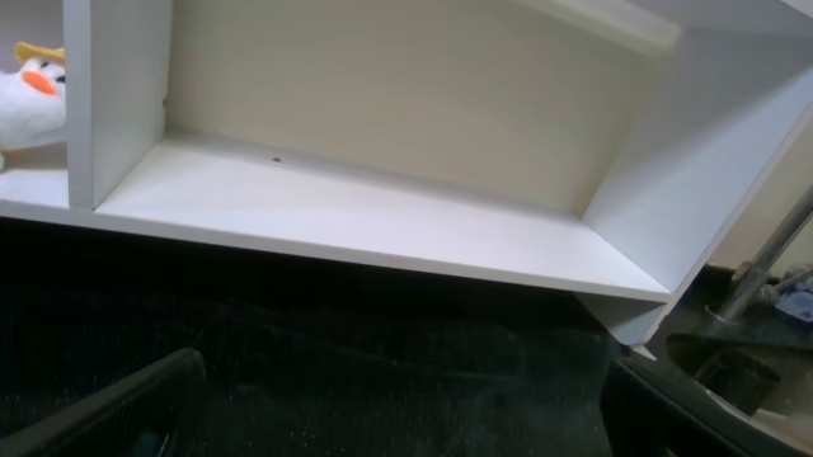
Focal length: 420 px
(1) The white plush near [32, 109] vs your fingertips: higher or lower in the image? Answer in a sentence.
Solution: In the image, the white plush near [32, 109] appears higher than the fingertips.
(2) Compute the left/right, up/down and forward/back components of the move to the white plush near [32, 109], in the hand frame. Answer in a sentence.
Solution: Head 9.3 inches to the left, 0.8 inches up and 7.3 inches forward.
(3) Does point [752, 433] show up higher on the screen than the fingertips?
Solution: No.
